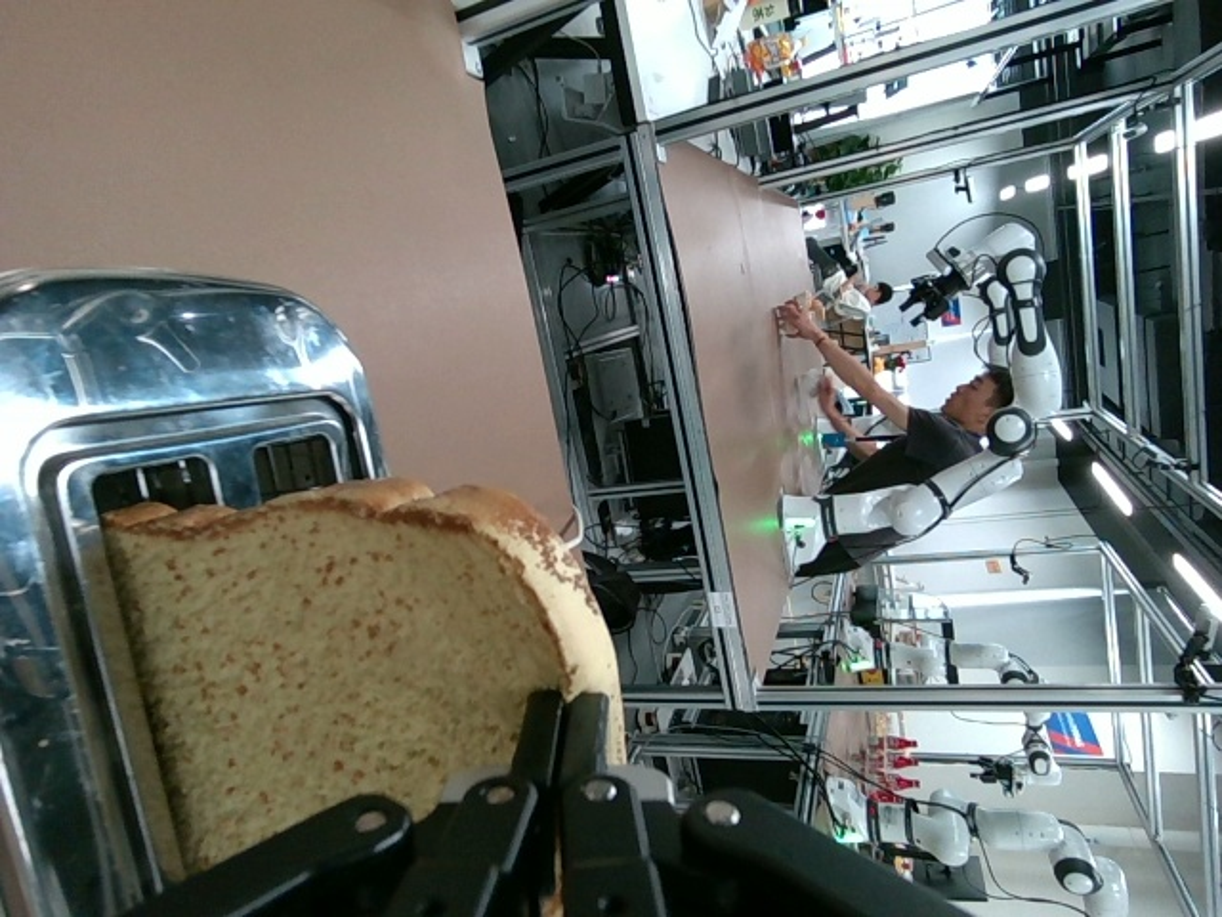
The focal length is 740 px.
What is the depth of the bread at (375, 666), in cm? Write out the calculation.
Physical size ≈ 7.7 cm
Endpoints: (332, 485), (409, 807)
Apparent size = √((409 − 332)² + (807 − 485)²) = 331 px
Depth = focal length × physical size ÷ apparent size = 740 × 7.7 ÷ 331 = 17.2 cm
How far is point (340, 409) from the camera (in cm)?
27.5
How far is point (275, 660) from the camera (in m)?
0.180
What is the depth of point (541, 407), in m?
0.809
